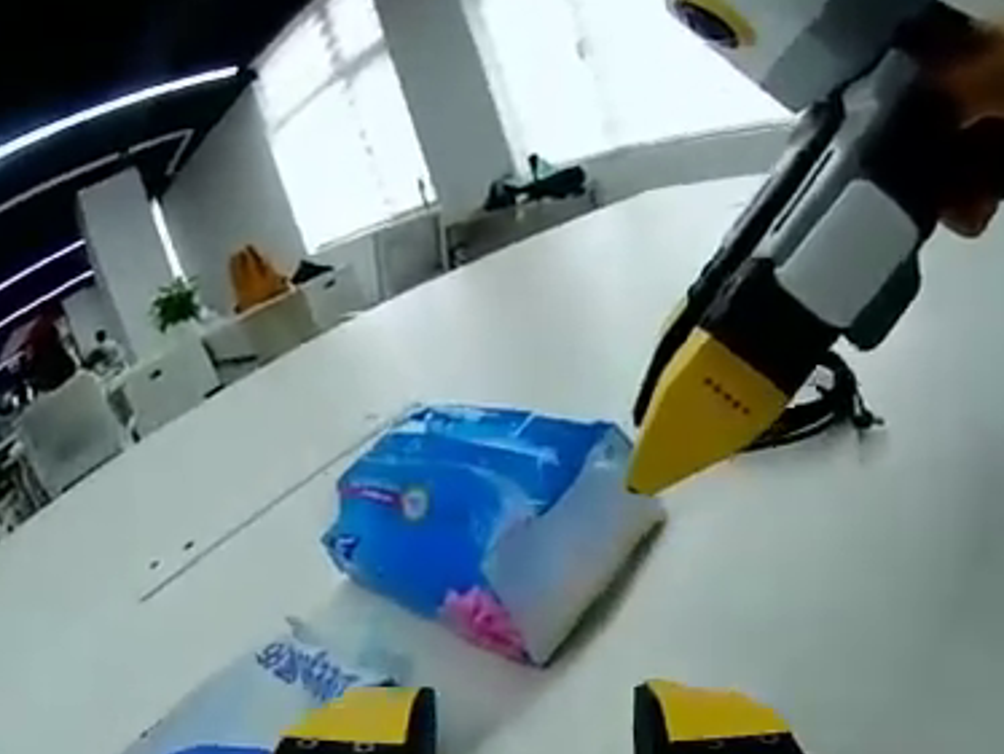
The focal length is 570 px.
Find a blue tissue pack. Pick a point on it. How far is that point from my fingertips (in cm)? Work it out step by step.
Where the fingertips would meet: at (539, 640), depth ≈ 12.4 cm
Blue tissue pack: at (489, 519), depth ≈ 20.2 cm
Ahead = object depth − fingertip depth = 20.2 − 12.4 = 7.8 cm
Right of the fingertips ≈ -1.9 cm
Down from the fingertips ≈ -1.5 cm
Straight-line distance = √(ahead² + right² + down²) = √(7.8² + (-1.9)² + (-1.5)²) = 8.2 cm
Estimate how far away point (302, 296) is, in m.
3.084
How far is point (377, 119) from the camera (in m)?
3.275
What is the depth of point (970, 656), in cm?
13.2
